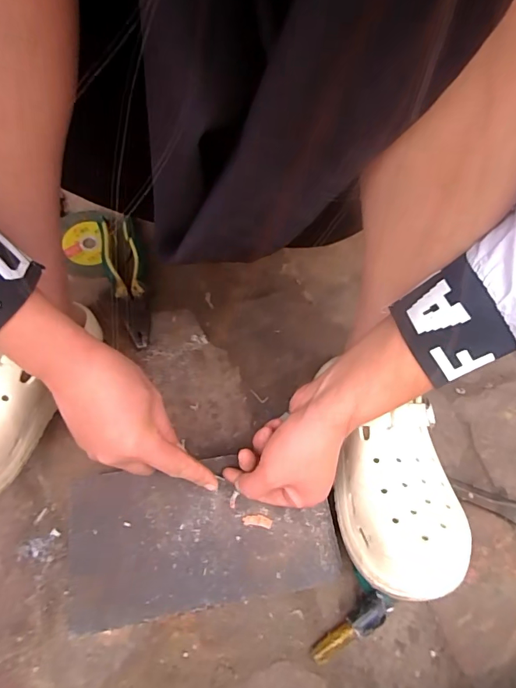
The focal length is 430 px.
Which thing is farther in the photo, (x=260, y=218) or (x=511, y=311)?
(x=260, y=218)

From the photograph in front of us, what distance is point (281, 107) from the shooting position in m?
0.24

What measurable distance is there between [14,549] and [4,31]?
0.40m

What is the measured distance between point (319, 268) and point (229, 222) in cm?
30.9

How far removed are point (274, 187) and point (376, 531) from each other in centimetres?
26.4

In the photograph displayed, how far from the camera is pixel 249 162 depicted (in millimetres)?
266

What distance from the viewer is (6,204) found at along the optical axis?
0.30m

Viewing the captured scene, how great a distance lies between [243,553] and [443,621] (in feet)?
0.70

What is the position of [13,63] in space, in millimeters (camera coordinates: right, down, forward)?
(-126, -145, 224)

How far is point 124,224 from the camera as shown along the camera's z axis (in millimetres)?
563

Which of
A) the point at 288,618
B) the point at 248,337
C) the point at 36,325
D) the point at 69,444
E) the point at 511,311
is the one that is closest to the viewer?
the point at 511,311

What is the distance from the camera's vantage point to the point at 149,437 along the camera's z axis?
1.066 feet

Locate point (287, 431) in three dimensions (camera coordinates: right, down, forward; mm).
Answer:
(22, 66, 329)

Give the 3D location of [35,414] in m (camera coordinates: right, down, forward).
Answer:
(-0.203, 0.065, 0.396)

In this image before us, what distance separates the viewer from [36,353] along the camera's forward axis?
0.976 ft

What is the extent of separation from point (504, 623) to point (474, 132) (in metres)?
0.45

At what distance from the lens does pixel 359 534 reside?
0.35m

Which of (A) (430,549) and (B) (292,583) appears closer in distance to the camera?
(A) (430,549)

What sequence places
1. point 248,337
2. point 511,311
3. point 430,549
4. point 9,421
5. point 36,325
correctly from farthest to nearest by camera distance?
1. point 248,337
2. point 9,421
3. point 430,549
4. point 36,325
5. point 511,311

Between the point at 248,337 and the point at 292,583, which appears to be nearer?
the point at 292,583

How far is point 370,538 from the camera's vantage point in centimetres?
34.0

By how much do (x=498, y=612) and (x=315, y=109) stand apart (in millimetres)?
480

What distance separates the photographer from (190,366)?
1.663 feet
